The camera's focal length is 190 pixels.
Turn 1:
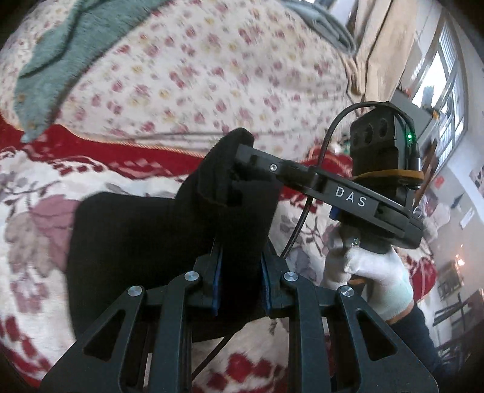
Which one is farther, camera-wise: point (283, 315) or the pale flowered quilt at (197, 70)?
the pale flowered quilt at (197, 70)
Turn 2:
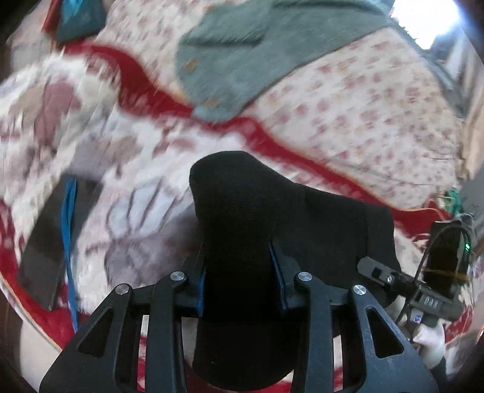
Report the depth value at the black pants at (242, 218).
10.2 centimetres
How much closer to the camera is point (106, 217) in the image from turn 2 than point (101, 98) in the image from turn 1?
13.0 centimetres
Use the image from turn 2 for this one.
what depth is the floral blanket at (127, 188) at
18.4 centimetres
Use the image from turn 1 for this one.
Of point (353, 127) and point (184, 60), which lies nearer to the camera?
point (353, 127)
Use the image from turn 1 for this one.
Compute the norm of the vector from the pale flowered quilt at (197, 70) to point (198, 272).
45.8 centimetres
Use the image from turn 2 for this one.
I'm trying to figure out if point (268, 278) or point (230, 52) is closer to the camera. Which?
point (268, 278)
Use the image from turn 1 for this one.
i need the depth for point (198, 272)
8.2 centimetres
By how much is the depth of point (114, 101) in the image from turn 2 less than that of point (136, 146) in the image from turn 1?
7.8 centimetres
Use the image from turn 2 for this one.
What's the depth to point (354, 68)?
33.3 centimetres
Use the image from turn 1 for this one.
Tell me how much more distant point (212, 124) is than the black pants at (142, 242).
28.0 centimetres
